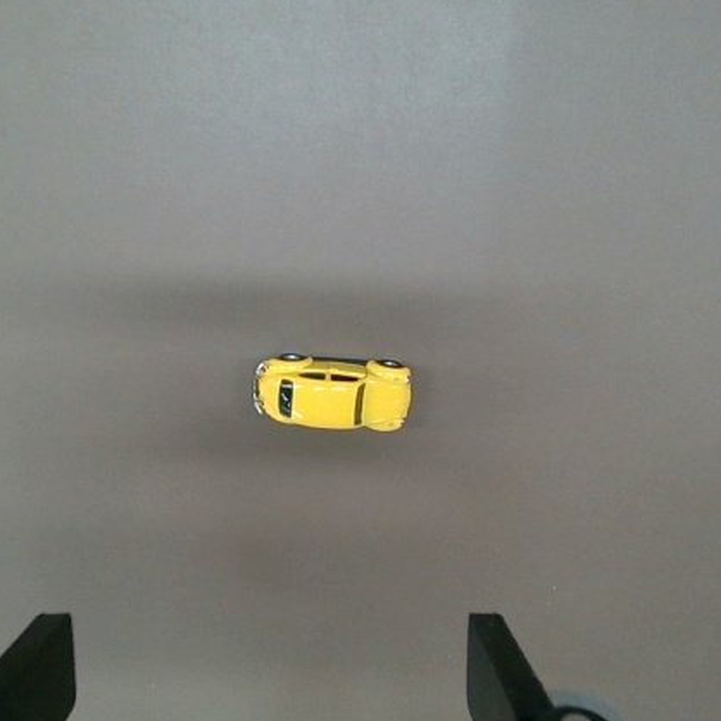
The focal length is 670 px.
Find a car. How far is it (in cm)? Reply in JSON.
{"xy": [323, 392], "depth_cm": 44.5}
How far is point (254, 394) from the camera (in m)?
0.47
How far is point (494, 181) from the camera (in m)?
0.44
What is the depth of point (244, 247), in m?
0.45
